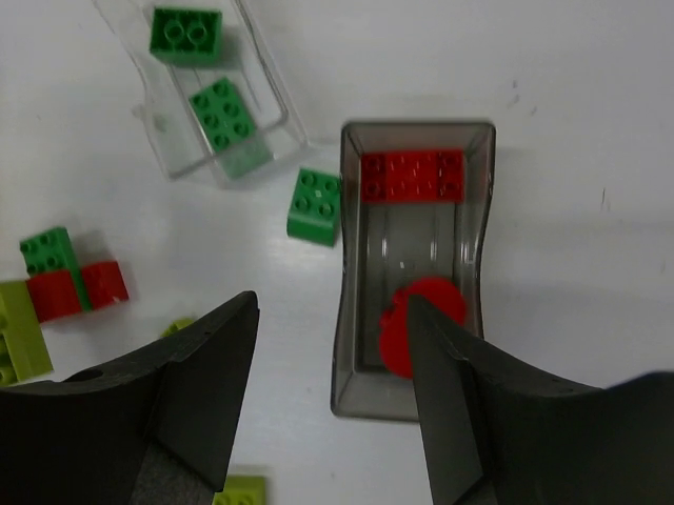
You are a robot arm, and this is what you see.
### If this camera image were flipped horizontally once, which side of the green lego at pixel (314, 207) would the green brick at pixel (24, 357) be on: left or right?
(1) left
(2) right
(2) right

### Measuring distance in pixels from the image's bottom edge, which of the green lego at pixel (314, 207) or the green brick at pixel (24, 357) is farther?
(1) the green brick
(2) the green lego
(2) the green lego

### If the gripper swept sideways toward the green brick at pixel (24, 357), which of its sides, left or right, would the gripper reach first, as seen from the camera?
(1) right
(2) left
(1) right

